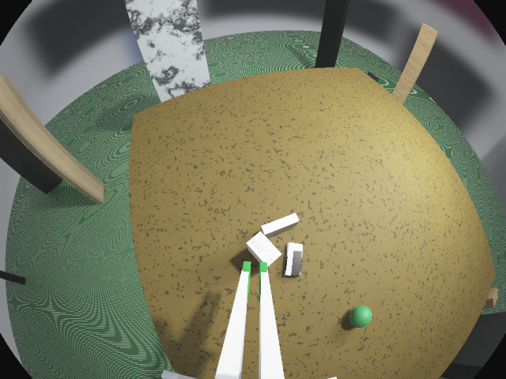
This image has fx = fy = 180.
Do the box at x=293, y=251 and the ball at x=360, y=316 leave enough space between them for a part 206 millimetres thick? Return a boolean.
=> false
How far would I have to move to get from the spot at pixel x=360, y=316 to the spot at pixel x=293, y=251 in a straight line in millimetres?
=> 163 millimetres
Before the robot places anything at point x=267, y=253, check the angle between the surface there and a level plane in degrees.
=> 0°
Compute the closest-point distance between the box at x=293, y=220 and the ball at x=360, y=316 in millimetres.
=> 185 millimetres
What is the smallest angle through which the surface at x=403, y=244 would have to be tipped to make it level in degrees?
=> 0°
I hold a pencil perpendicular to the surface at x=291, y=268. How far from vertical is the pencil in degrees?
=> 0°
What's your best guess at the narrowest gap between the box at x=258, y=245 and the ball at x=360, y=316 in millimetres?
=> 164 millimetres
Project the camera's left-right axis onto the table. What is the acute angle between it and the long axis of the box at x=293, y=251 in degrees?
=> 82°
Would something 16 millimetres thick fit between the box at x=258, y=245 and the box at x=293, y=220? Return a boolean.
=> false
